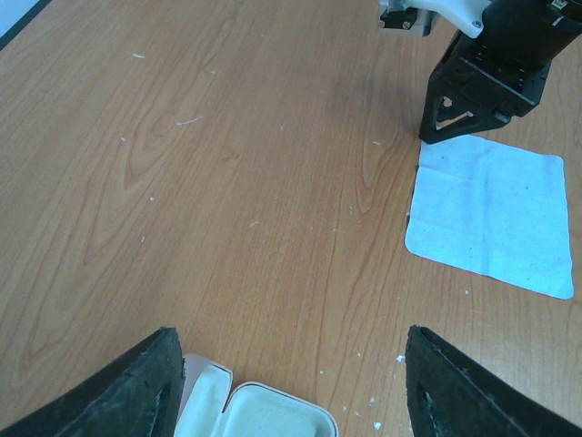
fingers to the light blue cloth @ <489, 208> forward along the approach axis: 8.3 inches.
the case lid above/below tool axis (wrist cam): Down by 5.0 inches.
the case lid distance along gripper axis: 3.1 inches.
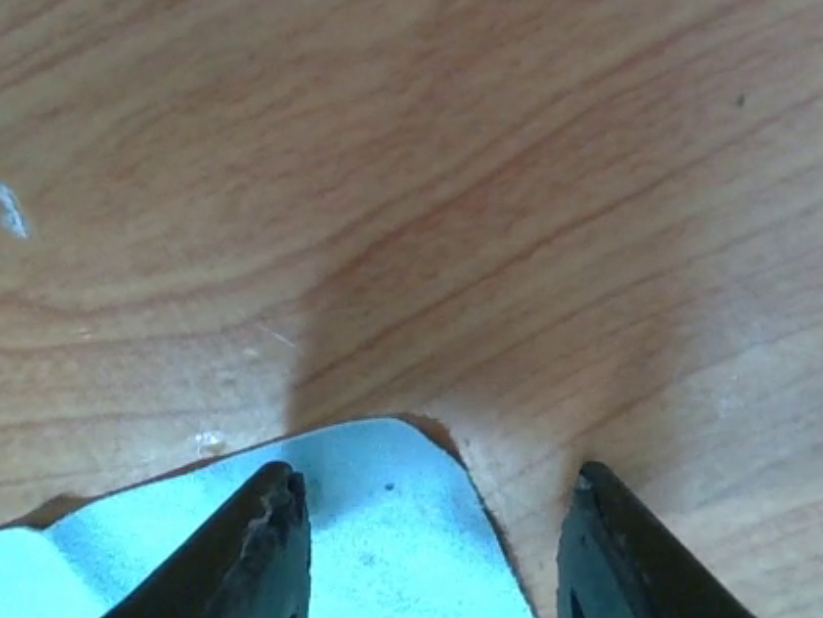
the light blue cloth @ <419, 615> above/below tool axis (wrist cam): Down by 0.9 inches.
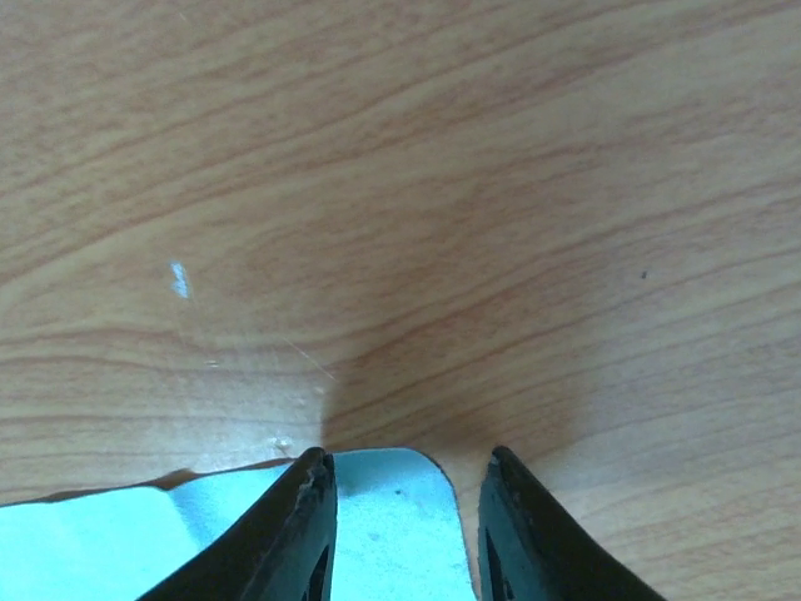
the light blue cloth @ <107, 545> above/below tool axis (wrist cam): Down by 1.0 inches.
